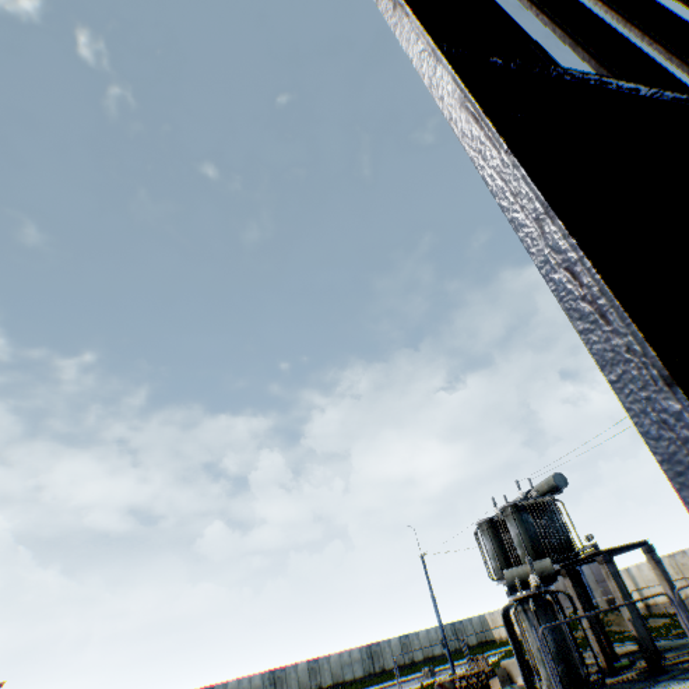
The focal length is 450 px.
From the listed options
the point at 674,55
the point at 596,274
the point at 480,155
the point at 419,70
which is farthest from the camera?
the point at 674,55

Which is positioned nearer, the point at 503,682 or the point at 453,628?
the point at 503,682

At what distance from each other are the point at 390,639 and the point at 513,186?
200 ft

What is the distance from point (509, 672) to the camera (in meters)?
19.9

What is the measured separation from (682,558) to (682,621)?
1165 inches

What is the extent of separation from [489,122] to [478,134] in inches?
3.9

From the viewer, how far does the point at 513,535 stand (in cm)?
1965

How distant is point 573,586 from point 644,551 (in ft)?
9.51

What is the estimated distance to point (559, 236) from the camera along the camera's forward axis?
1842 mm

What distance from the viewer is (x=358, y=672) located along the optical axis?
49.2 meters

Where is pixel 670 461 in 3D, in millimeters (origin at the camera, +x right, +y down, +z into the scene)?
(1060, 381, 1409)

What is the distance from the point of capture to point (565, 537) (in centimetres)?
1892

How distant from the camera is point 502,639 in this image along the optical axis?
171ft

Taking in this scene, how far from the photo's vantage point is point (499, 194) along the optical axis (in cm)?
222

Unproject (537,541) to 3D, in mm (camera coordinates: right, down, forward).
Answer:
(8449, 8587, 19099)

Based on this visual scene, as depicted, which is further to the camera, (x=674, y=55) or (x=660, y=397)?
(x=674, y=55)

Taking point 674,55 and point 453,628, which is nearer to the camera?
point 674,55

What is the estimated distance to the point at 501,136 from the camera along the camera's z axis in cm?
221

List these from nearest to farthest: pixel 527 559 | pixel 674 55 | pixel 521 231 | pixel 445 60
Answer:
1. pixel 521 231
2. pixel 445 60
3. pixel 674 55
4. pixel 527 559

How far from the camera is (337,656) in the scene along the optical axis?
163 feet

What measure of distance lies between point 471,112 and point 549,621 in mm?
15275

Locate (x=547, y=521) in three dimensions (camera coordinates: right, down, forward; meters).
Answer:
(8.90, 7.76, 19.15)

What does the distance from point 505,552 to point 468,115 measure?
74.6 feet
